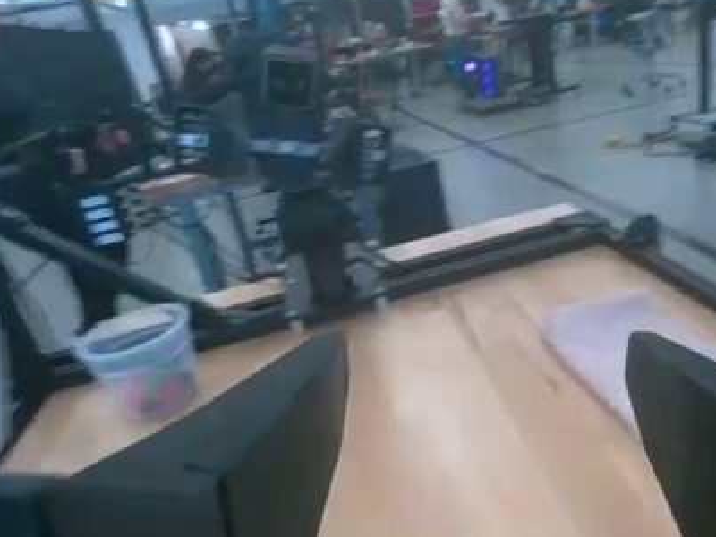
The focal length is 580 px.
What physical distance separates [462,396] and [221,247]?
68.08 inches

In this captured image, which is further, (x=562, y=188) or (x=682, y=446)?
(x=562, y=188)

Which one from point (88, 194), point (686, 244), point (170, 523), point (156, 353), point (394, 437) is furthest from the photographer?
point (686, 244)

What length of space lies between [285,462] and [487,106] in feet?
17.799

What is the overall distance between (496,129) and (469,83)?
0.558 m

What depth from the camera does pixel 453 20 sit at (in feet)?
15.924

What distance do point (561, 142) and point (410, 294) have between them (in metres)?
4.179

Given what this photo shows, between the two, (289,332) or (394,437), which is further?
(289,332)

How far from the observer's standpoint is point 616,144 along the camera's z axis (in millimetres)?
4175

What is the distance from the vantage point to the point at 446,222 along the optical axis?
108.07 inches

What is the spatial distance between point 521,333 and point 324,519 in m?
0.277

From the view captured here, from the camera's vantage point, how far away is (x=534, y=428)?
1.486ft

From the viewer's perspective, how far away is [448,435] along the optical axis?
475 millimetres

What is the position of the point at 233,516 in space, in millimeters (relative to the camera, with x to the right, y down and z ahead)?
(-12, 25, 61)

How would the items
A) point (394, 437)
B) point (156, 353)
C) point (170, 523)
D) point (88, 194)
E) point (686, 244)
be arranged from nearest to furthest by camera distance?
1. point (170, 523)
2. point (394, 437)
3. point (156, 353)
4. point (88, 194)
5. point (686, 244)

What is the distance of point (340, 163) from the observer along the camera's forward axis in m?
0.527

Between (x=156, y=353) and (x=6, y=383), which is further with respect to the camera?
(x=6, y=383)

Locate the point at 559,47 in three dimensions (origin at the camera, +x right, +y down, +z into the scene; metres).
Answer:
(1.753, -1.927, 4.831)

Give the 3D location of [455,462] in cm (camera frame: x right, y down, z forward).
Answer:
(7.6, 15.0, 44.2)

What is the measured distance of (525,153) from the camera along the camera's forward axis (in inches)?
174.15

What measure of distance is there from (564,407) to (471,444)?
8.5 cm

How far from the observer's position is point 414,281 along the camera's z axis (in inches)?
29.12

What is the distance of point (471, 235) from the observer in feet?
2.802
